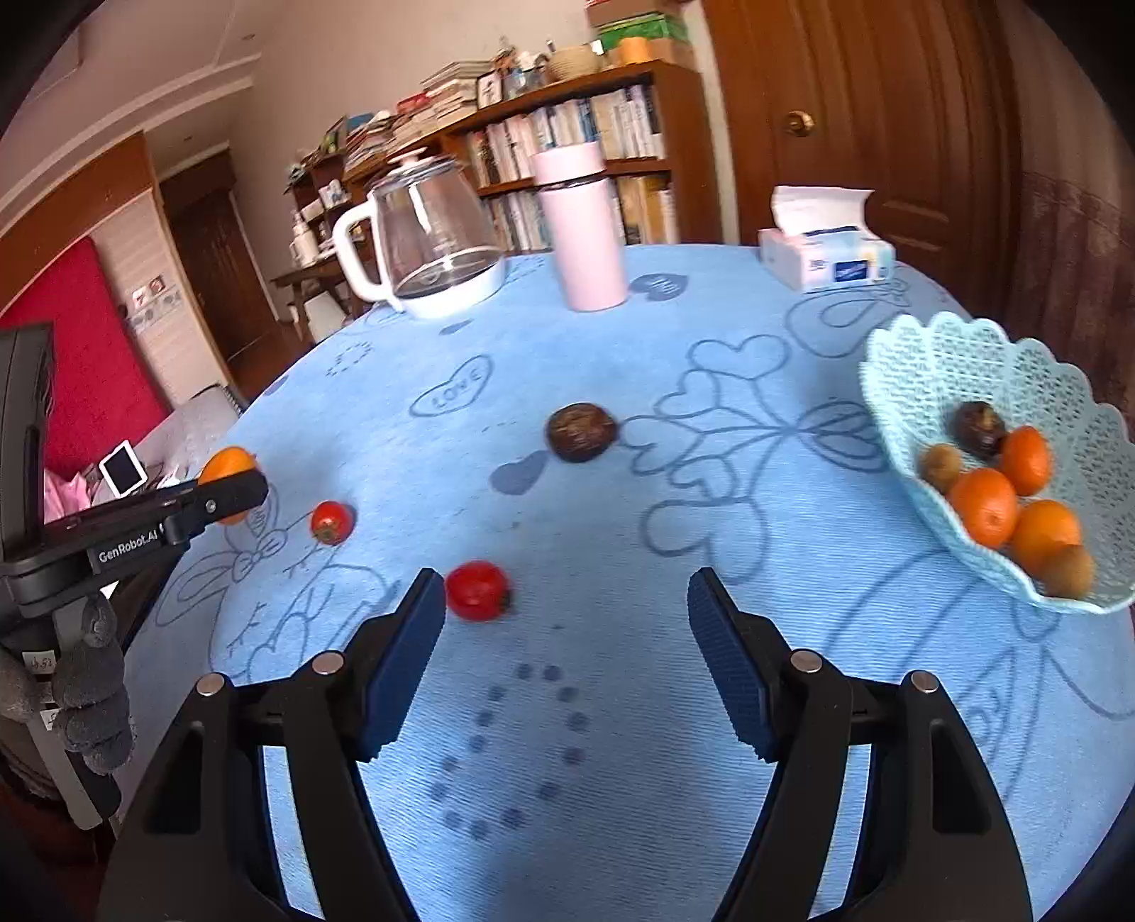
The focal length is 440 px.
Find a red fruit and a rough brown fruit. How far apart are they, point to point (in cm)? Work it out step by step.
Red fruit: at (479, 593), depth ≈ 17.2 cm
Rough brown fruit: at (936, 465), depth ≈ 16.0 cm
Difference across the image ≈ 22.8 cm
Depth difference = 17.2 - 16.0 = 1.2 cm
Distance = √(difference across the image² + depth difference²) = √(22.8² + 1.2²) = 22.8 cm
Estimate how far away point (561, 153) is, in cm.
29.9
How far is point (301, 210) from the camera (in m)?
2.18
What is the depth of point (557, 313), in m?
0.40
